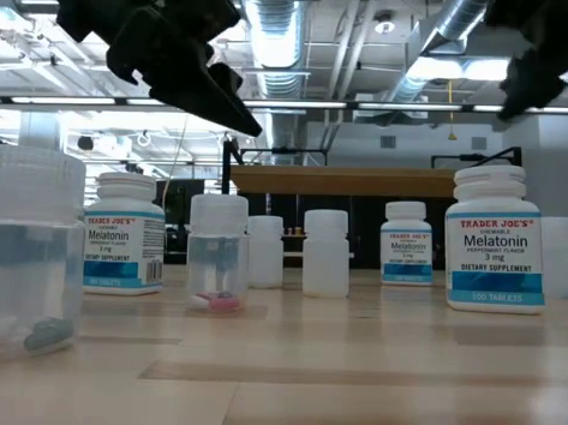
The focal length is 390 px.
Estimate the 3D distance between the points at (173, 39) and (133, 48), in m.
0.04
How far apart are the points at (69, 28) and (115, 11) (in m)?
0.06
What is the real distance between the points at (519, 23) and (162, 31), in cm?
34.2
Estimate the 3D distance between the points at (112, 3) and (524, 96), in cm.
37.2
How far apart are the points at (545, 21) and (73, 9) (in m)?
0.42
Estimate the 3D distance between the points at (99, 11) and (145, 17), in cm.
11.6
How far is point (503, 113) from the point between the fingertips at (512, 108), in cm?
1.8
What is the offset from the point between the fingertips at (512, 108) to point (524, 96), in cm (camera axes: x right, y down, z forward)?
-0.2, -0.5, -2.1
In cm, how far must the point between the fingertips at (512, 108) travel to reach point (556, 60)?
4.8
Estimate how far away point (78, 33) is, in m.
0.39
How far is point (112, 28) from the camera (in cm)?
36.2
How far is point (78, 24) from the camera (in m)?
0.39
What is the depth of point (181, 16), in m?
0.35
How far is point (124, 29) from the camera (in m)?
0.29
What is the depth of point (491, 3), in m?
0.38
